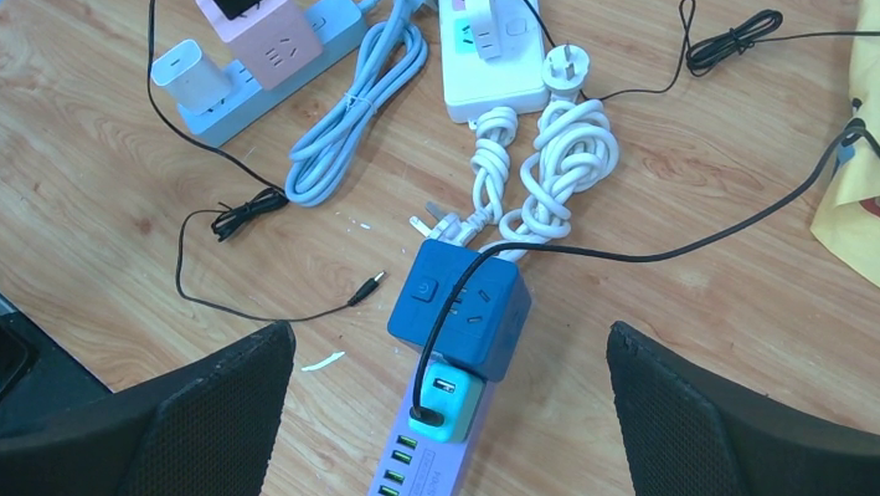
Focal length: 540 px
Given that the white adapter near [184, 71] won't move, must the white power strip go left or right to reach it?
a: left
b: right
a
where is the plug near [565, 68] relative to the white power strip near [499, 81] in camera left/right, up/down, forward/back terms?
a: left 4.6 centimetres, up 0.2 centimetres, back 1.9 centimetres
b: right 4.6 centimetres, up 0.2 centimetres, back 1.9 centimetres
b
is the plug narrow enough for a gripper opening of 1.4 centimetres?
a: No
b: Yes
a
